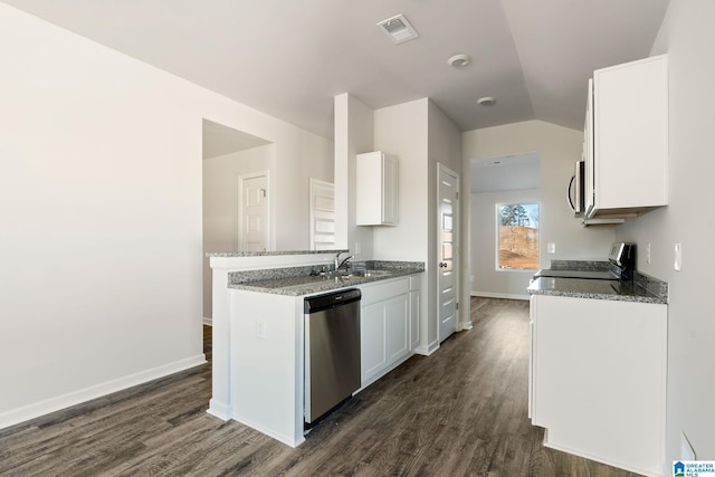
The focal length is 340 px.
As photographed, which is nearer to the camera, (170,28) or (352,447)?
(352,447)

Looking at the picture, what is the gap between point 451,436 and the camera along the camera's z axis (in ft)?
7.16

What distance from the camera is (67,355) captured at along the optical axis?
8.35 feet

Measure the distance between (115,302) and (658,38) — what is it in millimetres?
4101

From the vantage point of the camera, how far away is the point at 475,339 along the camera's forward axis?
14.4 ft

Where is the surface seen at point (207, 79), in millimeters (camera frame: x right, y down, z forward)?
(-1435, -1515, 3281)

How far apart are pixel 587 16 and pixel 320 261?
261 centimetres

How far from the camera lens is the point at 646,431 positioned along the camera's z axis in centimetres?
179

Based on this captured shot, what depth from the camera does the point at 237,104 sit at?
3754 mm

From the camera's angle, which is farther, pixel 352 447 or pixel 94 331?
pixel 94 331

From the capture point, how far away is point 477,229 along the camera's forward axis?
7.93m

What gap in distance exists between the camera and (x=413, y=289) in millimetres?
3652

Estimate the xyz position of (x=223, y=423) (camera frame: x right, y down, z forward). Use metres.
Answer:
(-0.90, 1.25, 2.32)

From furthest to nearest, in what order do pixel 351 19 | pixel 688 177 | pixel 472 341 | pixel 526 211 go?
1. pixel 526 211
2. pixel 472 341
3. pixel 351 19
4. pixel 688 177

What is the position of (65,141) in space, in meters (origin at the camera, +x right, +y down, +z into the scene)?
(-2.17, -0.72, 2.55)

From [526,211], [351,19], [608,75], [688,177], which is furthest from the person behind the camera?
[526,211]

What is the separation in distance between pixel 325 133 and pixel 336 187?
154 centimetres

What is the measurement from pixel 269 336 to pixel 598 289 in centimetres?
205

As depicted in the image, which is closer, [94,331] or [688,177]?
[688,177]

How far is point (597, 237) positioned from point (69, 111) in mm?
5217

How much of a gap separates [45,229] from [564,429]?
365 centimetres

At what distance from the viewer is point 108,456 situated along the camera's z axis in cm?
197

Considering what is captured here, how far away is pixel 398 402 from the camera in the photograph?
8.68 ft
